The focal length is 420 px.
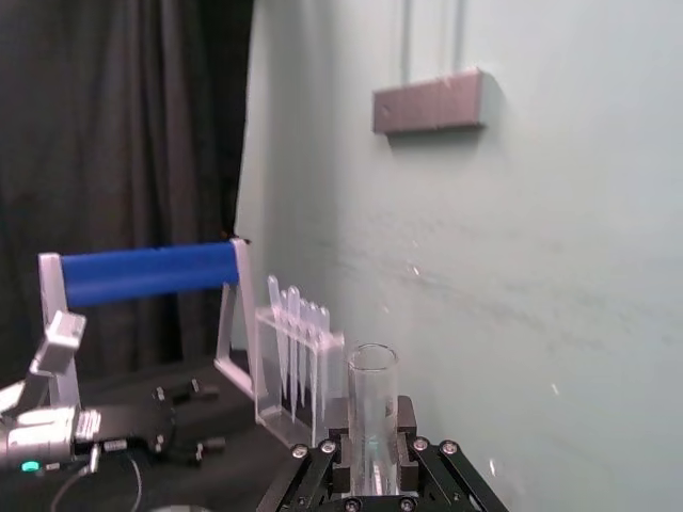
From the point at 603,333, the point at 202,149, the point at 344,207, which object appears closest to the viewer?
the point at 603,333

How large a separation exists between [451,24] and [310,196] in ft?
2.001

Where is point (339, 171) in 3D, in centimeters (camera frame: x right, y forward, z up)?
(-1.6, 113.1, 24.7)

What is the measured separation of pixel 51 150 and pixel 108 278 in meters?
0.692

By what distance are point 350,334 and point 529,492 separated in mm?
548

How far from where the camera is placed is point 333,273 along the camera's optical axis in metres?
1.176

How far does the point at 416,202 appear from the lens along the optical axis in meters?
0.906

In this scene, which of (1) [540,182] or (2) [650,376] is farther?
(1) [540,182]

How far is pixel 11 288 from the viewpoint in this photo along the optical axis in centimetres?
107.4

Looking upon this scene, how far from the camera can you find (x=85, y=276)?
22.74 inches

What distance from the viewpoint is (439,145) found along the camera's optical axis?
849 mm

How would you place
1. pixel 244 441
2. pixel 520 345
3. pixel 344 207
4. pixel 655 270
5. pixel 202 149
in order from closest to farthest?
pixel 655 270 < pixel 244 441 < pixel 520 345 < pixel 202 149 < pixel 344 207

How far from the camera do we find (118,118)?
3.553 ft

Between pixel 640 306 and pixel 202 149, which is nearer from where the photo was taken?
pixel 640 306

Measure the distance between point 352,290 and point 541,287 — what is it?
520mm

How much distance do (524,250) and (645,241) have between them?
0.582 ft

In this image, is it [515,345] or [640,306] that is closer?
[640,306]

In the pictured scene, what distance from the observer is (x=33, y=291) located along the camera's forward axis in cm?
109.6

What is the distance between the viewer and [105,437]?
1.465 feet

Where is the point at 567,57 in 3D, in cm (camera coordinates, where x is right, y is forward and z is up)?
(34.1, 64.0, 31.7)

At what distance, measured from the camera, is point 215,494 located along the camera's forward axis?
21.62 inches

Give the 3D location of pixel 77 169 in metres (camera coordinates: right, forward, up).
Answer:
(-0.701, 1.087, 0.245)
